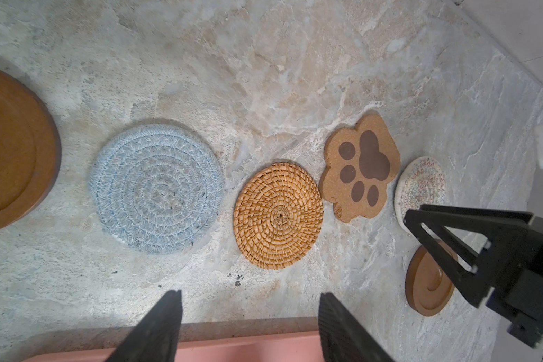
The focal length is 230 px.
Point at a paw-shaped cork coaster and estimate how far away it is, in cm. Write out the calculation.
Location: (362, 157)
Endpoints: (338, 130), (379, 212)
Size in pixels = √((379 - 338)² + (212 - 130)²) = 92 px
Physical size ≈ 11.7 cm
Distance from the camera = focal length × physical size / size in pixels = 230 × 11.7 / 92 = 29.2 cm
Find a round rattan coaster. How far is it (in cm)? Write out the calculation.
Location: (277, 219)
Endpoints: (244, 255), (312, 177)
Size in pixels = √((312 - 244)² + (255 - 177)²) = 103 px
Physical size ≈ 10.4 cm
Distance from the camera = focal length × physical size / size in pixels = 230 × 10.4 / 103 = 23.2 cm
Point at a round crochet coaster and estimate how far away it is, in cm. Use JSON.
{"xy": [157, 176], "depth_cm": 19.6}
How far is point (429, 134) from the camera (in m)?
0.33
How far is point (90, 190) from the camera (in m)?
0.18
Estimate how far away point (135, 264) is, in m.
0.20
